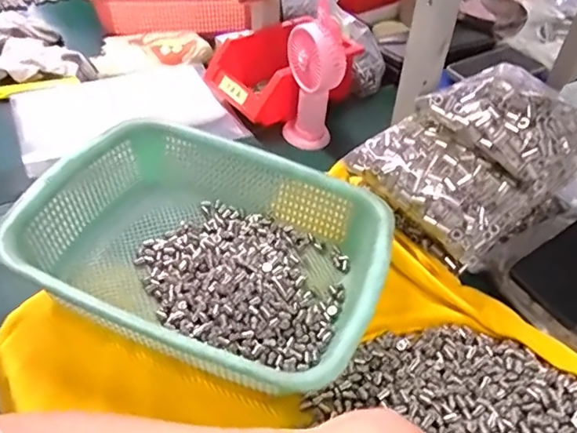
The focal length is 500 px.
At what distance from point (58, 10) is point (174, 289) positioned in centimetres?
76.2

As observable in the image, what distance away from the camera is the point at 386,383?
399 mm

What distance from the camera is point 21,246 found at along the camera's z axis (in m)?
0.416

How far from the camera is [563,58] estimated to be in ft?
2.266

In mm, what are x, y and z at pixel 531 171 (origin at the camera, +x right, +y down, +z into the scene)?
(211, -39, 426)

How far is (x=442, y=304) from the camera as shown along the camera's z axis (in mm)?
463

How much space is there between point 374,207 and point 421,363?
141 mm

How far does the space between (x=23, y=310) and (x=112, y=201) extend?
137 millimetres

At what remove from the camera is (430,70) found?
1.654 feet

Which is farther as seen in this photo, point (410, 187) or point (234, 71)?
point (234, 71)

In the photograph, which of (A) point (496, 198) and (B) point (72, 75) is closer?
(A) point (496, 198)

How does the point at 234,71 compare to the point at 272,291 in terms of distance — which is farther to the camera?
the point at 234,71

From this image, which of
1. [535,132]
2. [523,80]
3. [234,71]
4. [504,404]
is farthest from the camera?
[234,71]

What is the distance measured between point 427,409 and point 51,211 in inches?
13.86

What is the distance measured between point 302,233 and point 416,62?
0.208 meters

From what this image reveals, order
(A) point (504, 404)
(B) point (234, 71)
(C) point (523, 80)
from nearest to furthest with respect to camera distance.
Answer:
(A) point (504, 404) → (C) point (523, 80) → (B) point (234, 71)

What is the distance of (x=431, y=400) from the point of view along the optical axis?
39.0 centimetres

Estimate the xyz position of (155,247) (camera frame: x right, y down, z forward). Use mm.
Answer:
(-127, 30, 489)

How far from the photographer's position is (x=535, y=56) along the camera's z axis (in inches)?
30.07

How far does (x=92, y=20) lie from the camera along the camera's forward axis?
3.297ft

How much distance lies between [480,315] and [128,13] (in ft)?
2.250

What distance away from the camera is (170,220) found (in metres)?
0.556

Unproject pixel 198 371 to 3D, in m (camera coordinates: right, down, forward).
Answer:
(-0.072, 0.124, 0.408)
